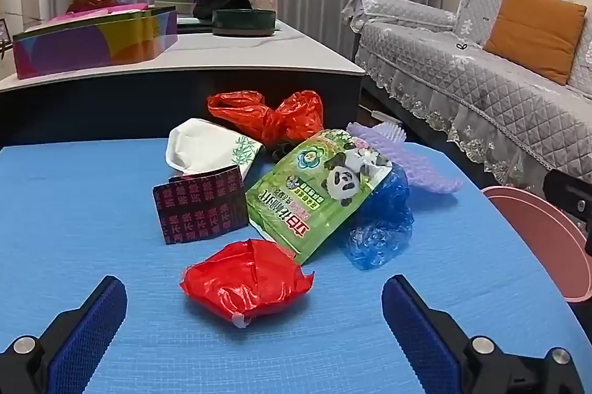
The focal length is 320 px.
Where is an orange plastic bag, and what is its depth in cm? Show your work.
Position in the image: (271, 113)
Edges: (216, 118), (324, 118)
Size in pixels = 324 - 216 = 108 px
Real size ≈ 12.3 cm
Depth = focal length × real size / size in pixels = 320 × 12.3 / 108 = 36.4 cm
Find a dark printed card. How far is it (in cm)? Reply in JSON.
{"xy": [201, 205], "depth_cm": 25.8}
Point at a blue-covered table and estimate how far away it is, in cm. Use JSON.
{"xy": [46, 244], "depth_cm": 24.8}
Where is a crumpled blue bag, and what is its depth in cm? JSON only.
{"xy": [384, 223], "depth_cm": 26.0}
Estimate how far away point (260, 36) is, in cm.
63.8
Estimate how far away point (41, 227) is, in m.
0.264
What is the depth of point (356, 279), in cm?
23.5
